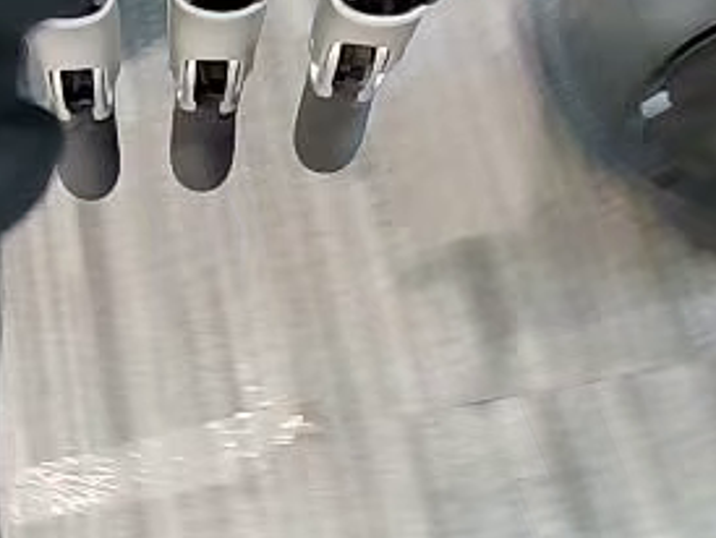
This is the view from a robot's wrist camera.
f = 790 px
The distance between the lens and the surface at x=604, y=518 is 60.5 cm.
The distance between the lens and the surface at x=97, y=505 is 76.1 cm.
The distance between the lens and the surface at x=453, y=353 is 65.2 cm.
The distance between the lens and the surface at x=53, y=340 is 80.2 cm.
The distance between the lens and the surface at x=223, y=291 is 73.3 cm.
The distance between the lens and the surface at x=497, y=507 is 62.9 cm.
